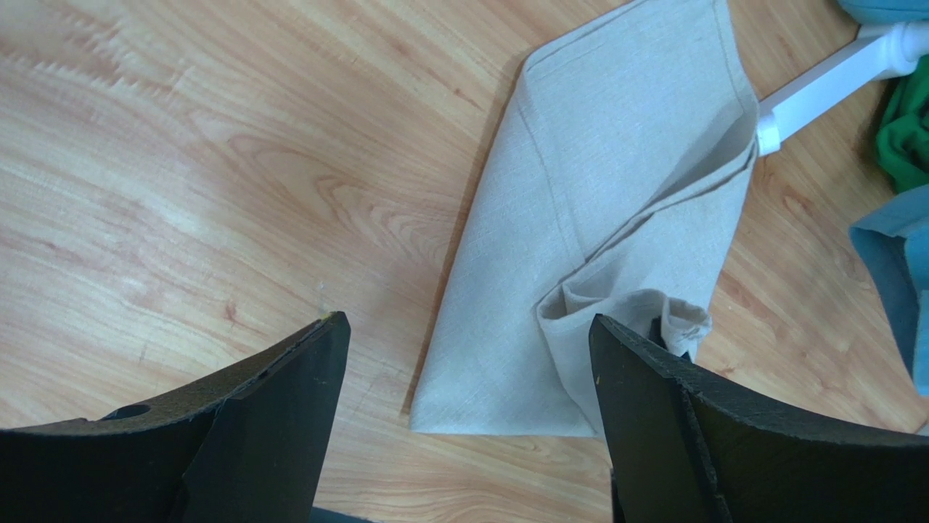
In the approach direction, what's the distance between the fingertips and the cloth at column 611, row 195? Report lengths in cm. About 16.2 cm
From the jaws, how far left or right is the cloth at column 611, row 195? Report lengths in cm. 9.5 cm to the right
